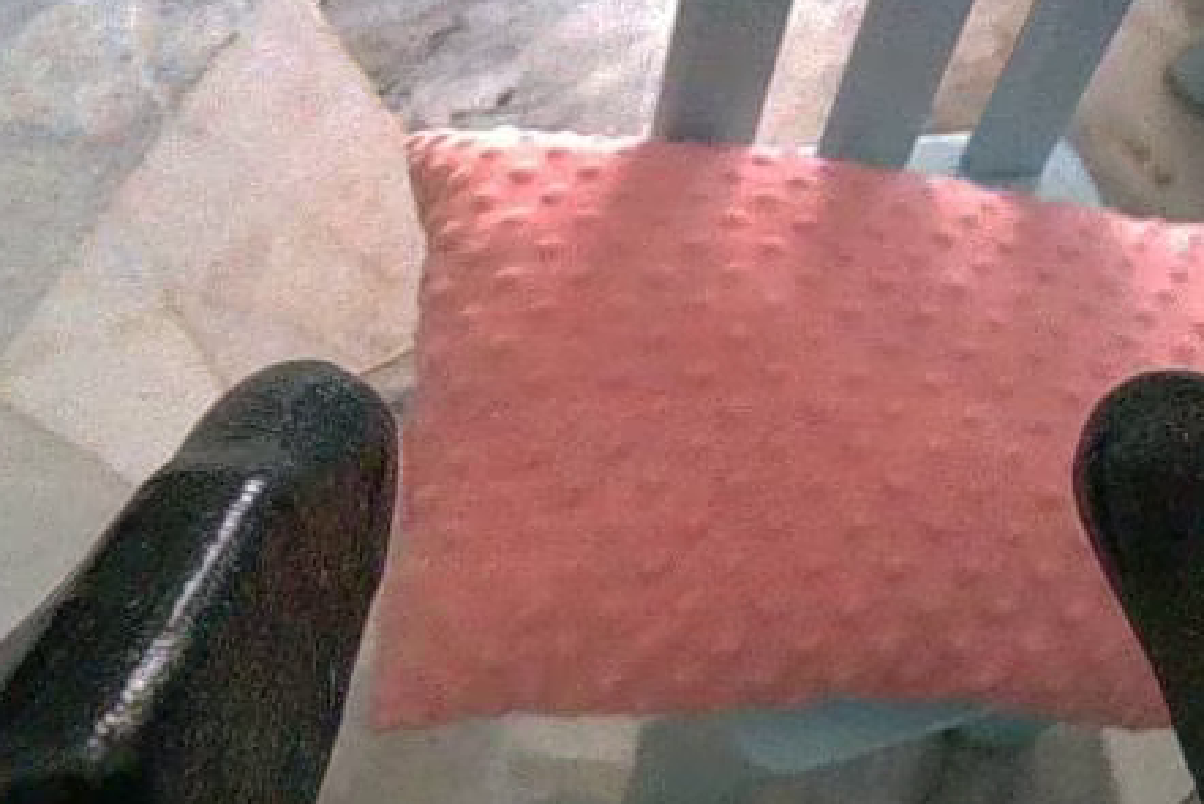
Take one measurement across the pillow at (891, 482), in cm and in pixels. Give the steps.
Actual size ≈ 21.4 cm
Opposite edges: (879, 697), (909, 174)
Size in the image = √((909 − 879)² + (697 − 174)²) = 524 px
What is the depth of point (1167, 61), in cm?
109.8
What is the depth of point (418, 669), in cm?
37.2
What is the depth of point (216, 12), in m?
0.86
